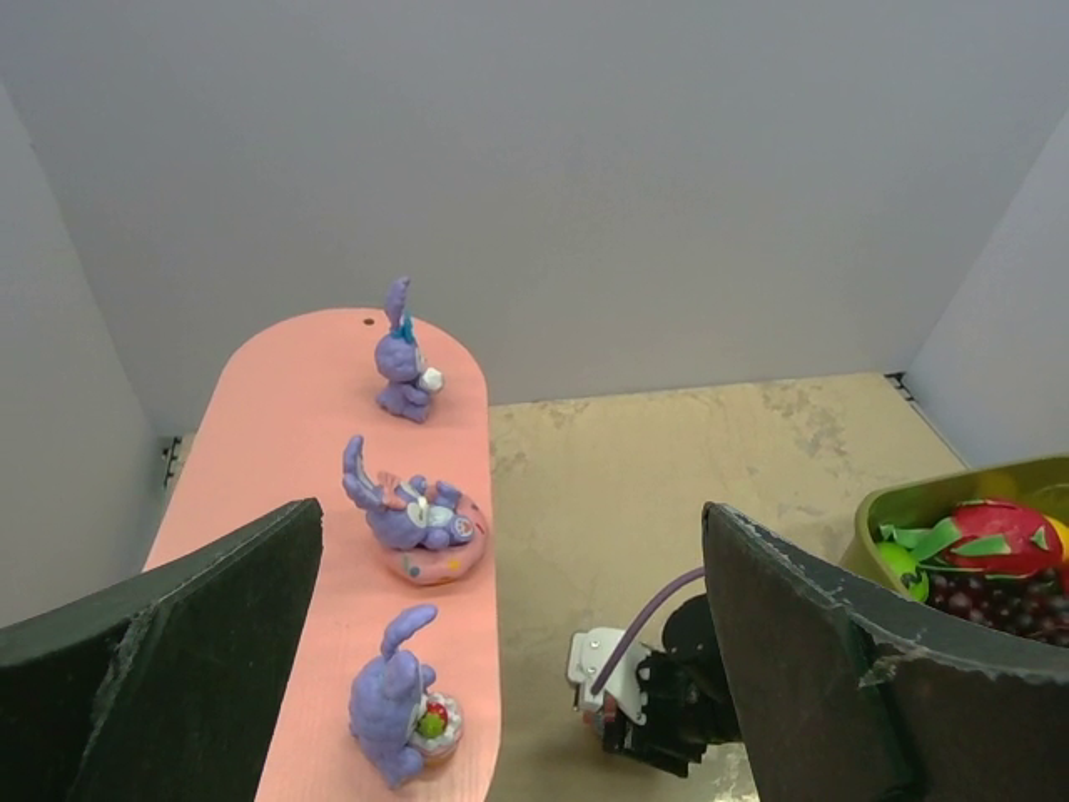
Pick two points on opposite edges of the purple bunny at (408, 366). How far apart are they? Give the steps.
Actual span ≈ 9.3 cm
Opposite edges: (402, 278), (413, 419)
Apparent span = sqrt((413 - 402)^2 + (419 - 278)^2) = 141 px
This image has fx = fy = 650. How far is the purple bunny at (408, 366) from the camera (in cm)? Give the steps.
Distance from the camera = focal length * actual span / apparent span = 650 * 9.3 / 141 = 42.9 cm
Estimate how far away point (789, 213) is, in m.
0.85
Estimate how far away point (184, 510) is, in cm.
35.3
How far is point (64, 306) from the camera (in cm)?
64.6
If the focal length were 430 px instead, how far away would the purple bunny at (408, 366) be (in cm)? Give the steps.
Distance from the camera = focal length * actual span / apparent span = 430 * 9.3 / 141 = 28.4 cm
